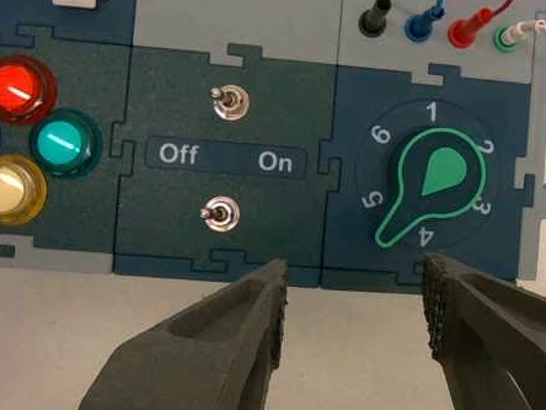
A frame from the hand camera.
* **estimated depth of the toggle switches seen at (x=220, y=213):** 25.3 cm
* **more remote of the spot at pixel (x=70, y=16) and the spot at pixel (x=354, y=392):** the spot at pixel (x=354, y=392)
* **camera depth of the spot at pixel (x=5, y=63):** 24.8 cm
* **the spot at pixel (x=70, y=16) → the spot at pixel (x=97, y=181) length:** 7.9 cm
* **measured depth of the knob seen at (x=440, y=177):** 22.9 cm
